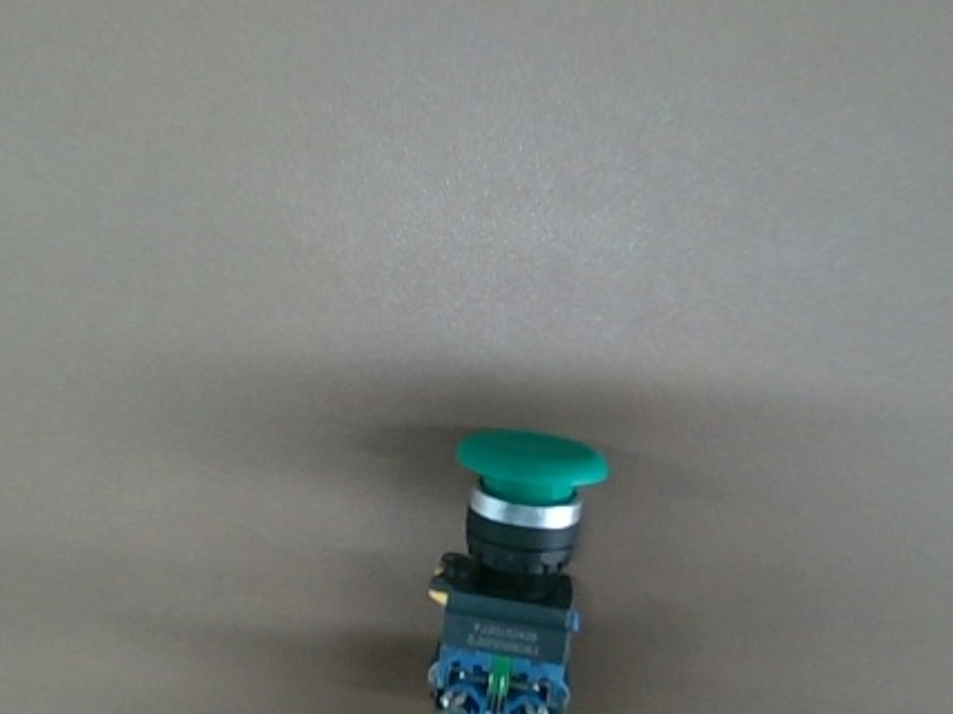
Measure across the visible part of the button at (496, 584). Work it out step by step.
True size: about 3.7 cm
Edge pixels: (433, 574), (572, 596)
Size in the image = sqrt((572 - 433)^2 + (596 - 574)^2) = 141 px
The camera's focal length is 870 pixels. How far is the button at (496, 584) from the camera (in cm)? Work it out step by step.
Distance from the camera = focal length * true size / size in the image = 870 * 3.7 / 141 = 22.8 cm
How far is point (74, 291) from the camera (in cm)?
24.4
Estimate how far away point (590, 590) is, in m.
0.247
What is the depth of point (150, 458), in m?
0.250
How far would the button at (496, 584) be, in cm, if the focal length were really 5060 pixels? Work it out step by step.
Distance from the camera = focal length * true size / size in the image = 5060 * 3.7 / 141 = 132.8 cm
